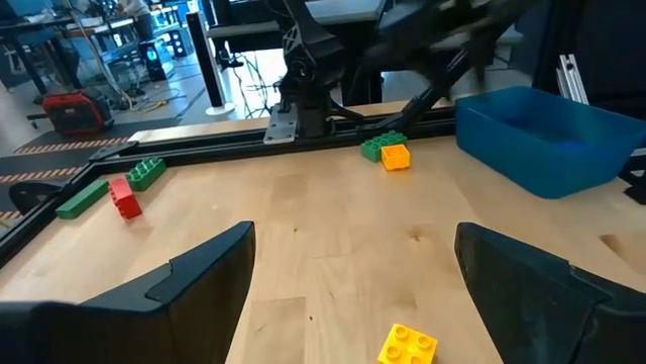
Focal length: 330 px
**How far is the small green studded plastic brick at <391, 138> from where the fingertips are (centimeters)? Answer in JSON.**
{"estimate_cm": 39.7}

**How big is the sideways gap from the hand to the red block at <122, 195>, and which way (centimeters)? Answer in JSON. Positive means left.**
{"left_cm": 27.0}

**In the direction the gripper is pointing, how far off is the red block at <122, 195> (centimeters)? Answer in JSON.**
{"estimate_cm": 28.8}

